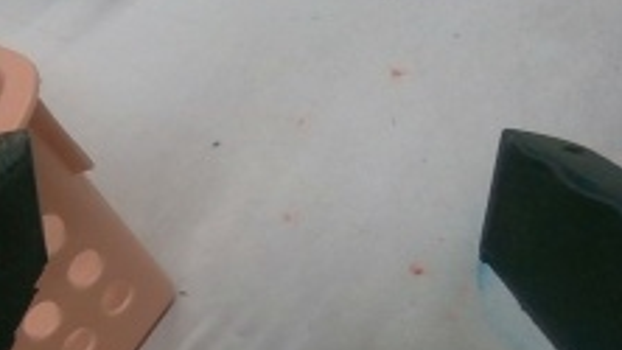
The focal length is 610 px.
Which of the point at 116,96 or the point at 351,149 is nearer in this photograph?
the point at 351,149

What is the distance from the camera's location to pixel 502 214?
0.11 m

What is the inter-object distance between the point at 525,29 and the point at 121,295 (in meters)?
0.14

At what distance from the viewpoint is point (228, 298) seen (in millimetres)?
164

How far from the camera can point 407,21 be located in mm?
213

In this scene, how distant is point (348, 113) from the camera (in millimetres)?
194

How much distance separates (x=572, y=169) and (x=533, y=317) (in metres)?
0.02

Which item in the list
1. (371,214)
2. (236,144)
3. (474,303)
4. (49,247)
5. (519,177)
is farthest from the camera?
(236,144)

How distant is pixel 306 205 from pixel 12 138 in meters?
0.10

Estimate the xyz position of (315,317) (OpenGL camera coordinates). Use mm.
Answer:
(1, -36, -154)

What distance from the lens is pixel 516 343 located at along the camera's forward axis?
0.451 ft

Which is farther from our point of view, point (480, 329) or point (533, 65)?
point (533, 65)

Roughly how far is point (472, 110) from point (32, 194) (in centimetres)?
12.8

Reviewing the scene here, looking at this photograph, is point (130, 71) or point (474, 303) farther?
point (130, 71)

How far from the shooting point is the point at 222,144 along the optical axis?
202 millimetres

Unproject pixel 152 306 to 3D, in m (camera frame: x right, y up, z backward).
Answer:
(-0.043, -0.036, -0.159)

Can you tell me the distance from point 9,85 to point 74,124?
135 millimetres

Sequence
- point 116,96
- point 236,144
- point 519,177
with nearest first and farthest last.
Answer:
point 519,177, point 236,144, point 116,96

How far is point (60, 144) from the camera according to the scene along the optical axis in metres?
0.12

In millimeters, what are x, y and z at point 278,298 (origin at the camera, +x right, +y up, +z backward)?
(-9, -33, -160)

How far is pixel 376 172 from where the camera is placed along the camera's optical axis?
6.97 inches

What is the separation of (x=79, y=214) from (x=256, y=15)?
0.14m

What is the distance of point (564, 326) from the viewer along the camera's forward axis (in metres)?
0.09
